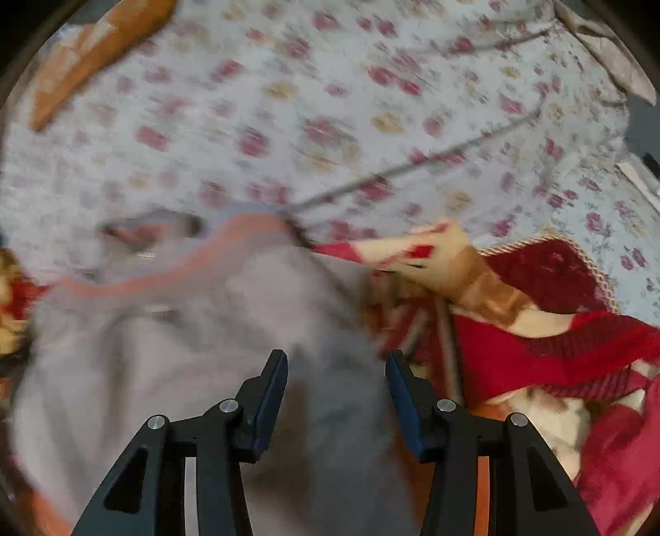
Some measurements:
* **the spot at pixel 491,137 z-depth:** 17.4 cm
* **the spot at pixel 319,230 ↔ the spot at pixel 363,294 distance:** 7.9 cm
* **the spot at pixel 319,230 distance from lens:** 22.8 cm
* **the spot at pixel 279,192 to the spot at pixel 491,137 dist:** 21.0 cm
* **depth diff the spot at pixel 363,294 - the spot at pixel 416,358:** 3.1 cm
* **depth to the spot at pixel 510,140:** 17.2 cm
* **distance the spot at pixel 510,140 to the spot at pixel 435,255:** 15.5 cm
